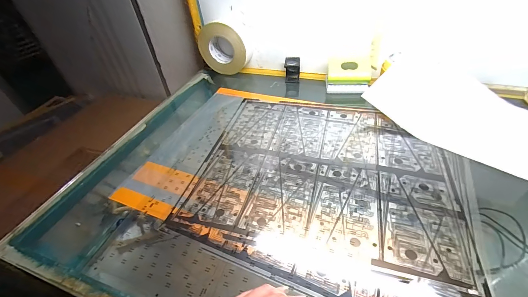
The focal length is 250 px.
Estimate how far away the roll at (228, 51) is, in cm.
70.1
